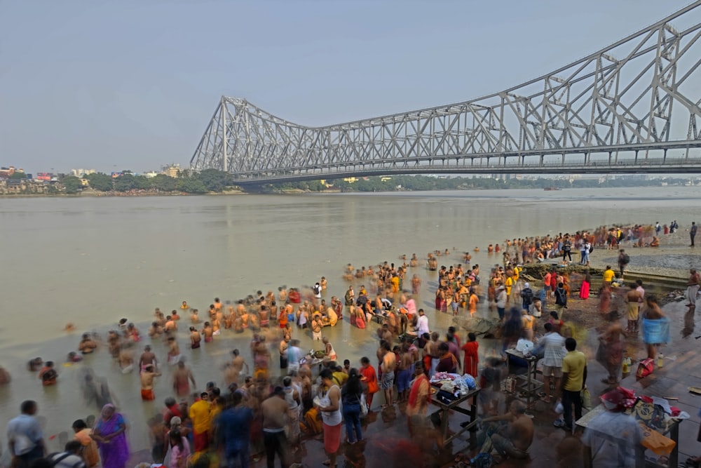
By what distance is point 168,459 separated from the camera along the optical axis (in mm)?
4992

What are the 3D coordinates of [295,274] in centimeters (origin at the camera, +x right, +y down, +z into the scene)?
(-214, 158, 1628)

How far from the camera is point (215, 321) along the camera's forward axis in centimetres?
973

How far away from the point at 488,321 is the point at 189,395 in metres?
5.92

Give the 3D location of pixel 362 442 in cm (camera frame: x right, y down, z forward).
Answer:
(14, 232, 466)

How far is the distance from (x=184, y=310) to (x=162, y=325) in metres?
2.03

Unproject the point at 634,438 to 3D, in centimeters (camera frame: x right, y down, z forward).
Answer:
(224, 161, 331)

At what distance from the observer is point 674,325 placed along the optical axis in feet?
25.3

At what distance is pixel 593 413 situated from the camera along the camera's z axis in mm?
3932

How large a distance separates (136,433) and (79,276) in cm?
1319

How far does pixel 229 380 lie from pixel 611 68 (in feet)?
236

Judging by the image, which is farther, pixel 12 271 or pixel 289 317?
pixel 12 271

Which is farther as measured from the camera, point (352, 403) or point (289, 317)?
point (289, 317)

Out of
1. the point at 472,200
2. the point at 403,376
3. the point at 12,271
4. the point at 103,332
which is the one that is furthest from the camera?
the point at 472,200

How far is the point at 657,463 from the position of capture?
368 centimetres

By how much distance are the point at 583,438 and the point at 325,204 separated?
6023 cm

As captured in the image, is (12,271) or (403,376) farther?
(12,271)

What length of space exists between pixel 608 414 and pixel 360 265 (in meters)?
14.4

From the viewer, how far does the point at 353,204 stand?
6228 centimetres

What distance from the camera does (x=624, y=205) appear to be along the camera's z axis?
56875mm

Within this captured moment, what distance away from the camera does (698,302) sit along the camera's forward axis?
9.27 metres

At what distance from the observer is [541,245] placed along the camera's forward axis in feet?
62.6

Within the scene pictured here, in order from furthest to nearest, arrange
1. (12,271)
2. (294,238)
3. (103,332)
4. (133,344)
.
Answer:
1. (294,238)
2. (12,271)
3. (103,332)
4. (133,344)
